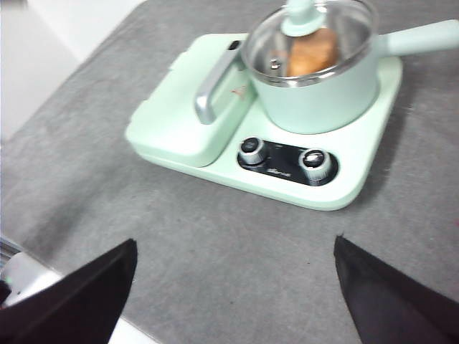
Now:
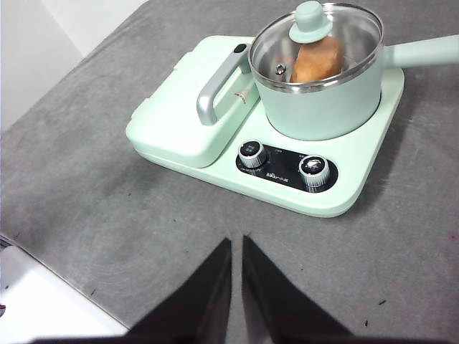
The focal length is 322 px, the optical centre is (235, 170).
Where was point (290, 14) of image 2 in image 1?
[283, 8]
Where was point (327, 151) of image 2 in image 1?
[327, 144]
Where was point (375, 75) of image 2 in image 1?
[371, 65]
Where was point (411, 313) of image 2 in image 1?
hidden
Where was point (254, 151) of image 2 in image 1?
[255, 147]
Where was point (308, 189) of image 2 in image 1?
[310, 183]
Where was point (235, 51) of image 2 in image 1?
[229, 48]
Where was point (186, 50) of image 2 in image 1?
[181, 50]
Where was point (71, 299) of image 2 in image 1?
hidden
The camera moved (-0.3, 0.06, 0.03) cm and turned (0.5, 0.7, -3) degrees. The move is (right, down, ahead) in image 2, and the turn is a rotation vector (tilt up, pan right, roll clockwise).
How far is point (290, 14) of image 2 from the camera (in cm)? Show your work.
Same point in image 1: (283, 8)
Lens distortion: small
Without the rotation = (283, 8) rotated by (-0.5, -0.7, 3) degrees = (287, 14)
Parallax in x = 287 - 290 = -3 px, too small to triangulate
Depth by eye ≈ 41.3 cm
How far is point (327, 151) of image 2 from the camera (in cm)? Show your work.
Same point in image 1: (327, 144)
Lens distortion: small
Without the rotation = (327, 144) rotated by (-0.5, -0.7, 3) degrees = (324, 152)
Parallax in x = 324 - 327 = -3 px, too small to triangulate
Depth by eye ≈ 39.5 cm
